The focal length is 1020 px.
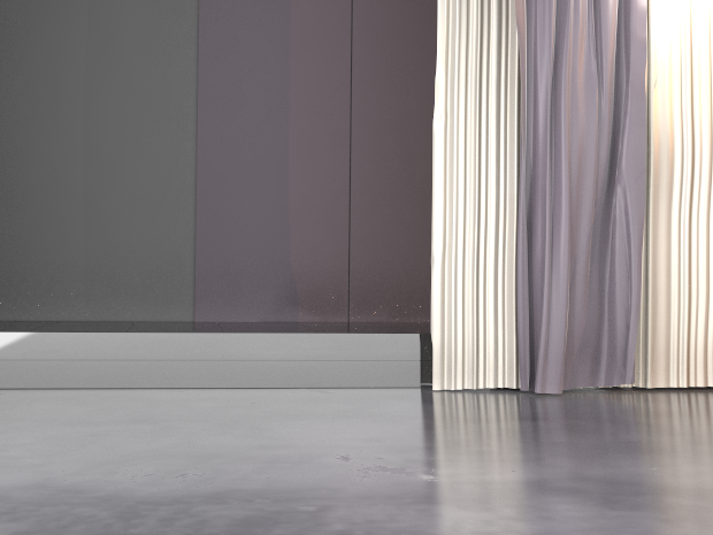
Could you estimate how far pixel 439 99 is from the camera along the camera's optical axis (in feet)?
18.2

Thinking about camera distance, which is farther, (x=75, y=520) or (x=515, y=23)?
(x=515, y=23)

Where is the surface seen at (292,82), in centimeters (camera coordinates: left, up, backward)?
(41, 120, -657)

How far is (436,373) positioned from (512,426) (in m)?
1.20

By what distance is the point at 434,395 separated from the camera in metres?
5.37

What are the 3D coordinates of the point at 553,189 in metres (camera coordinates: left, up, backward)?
(-1.05, 0.42, -5.51)

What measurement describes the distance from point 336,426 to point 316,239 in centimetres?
247

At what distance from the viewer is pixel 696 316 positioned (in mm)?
5809

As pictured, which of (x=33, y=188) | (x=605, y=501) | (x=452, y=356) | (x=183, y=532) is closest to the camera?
(x=183, y=532)

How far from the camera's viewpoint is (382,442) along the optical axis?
12.9 feet

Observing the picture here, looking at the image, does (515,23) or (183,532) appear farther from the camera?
(515,23)

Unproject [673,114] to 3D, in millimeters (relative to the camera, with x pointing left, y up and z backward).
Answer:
(-1772, 859, -5783)

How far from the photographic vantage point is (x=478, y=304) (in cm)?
559

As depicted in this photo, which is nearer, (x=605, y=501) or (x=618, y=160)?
(x=605, y=501)

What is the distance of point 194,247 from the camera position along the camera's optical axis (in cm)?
649

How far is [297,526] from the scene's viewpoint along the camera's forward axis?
2643mm

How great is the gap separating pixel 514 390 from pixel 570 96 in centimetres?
162

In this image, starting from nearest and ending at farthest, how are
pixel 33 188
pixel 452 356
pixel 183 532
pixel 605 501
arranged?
1. pixel 183 532
2. pixel 605 501
3. pixel 452 356
4. pixel 33 188

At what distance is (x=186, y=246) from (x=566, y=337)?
247 centimetres

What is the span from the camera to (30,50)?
6.31 meters

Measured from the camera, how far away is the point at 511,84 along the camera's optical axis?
18.4 ft

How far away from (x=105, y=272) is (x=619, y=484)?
402cm

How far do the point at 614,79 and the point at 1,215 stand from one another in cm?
376
